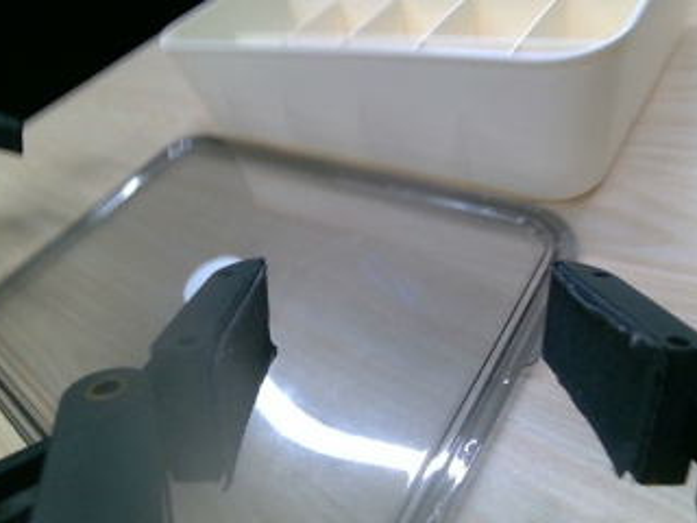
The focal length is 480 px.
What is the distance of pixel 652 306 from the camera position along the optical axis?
0.250 feet

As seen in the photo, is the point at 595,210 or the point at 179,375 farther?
the point at 595,210

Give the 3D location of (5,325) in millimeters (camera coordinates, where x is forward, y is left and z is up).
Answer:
(281, 199, -37)

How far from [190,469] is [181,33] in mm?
328

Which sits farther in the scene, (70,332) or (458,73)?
(70,332)

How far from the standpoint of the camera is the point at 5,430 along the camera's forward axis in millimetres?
224

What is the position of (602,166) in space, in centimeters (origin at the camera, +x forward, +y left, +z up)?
(20.4, -11.2, 4.2)

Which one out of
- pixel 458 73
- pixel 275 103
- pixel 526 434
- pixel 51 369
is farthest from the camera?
pixel 275 103

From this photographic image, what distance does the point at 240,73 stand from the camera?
0.917 feet

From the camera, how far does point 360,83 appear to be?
0.743 ft

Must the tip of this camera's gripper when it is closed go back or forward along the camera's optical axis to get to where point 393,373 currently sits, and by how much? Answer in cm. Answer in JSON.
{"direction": "forward", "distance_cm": 7.2}

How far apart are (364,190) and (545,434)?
0.159 m

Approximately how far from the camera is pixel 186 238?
28.6cm

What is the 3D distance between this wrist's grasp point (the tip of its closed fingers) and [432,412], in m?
0.077

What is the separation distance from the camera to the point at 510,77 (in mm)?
175

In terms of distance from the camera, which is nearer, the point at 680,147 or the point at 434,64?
the point at 434,64

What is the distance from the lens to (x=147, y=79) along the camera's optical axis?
0.500m

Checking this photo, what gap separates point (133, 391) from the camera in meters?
0.066

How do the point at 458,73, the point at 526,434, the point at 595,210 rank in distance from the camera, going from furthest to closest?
1. the point at 595,210
2. the point at 458,73
3. the point at 526,434

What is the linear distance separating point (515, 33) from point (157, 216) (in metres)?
0.257

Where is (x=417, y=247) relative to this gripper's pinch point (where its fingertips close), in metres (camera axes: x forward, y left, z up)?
(0.114, -0.020, 0.013)

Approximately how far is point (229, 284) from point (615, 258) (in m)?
0.165

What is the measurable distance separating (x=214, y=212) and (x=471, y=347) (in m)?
0.184

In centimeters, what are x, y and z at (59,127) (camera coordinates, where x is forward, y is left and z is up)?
(48.0, 28.8, 13.4)

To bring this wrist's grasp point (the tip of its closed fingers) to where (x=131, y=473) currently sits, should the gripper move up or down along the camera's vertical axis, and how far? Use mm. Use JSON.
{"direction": "down", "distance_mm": 16}

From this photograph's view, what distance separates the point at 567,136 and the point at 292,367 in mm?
147

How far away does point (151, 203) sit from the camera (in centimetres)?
32.6
